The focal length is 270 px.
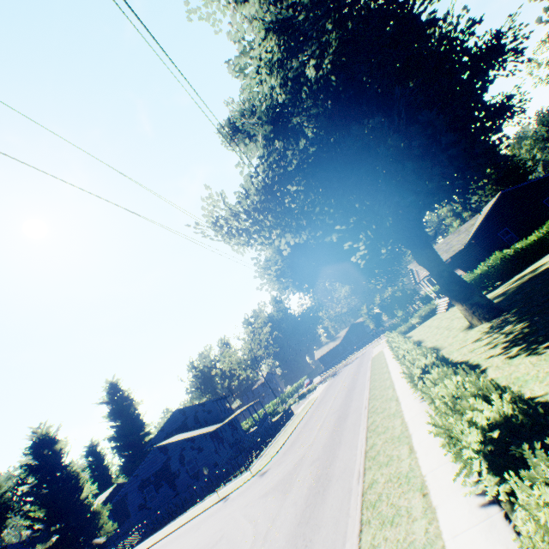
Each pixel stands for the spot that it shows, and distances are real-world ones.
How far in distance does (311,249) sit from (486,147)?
1051 centimetres

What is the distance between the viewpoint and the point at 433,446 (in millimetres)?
7906

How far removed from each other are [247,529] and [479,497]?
408 inches

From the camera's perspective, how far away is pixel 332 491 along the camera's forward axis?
31.9ft

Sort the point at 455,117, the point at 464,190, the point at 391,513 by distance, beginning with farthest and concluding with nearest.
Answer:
the point at 464,190
the point at 455,117
the point at 391,513

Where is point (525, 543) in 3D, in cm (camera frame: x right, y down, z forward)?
(343, 368, 376)

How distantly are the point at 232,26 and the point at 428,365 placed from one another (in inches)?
684

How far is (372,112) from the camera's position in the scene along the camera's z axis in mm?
12000

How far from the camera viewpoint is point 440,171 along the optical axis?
1027 centimetres

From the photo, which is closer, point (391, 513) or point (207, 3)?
point (391, 513)

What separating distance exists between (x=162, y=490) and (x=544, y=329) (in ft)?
121

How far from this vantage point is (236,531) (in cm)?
1223

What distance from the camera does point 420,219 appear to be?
1439cm

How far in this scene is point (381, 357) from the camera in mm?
31500

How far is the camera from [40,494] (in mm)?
46750

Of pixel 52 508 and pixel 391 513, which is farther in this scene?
pixel 52 508

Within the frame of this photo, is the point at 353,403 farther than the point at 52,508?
No

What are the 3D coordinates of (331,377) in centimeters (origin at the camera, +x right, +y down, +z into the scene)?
(1064, 1912, 5119)

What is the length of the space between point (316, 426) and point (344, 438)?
7751mm

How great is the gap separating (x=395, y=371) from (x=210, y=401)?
3166 centimetres

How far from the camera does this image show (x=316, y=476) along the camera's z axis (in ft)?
39.3

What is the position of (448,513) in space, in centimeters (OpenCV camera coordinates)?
(343, 472, 543)

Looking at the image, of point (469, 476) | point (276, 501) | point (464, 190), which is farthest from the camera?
point (464, 190)
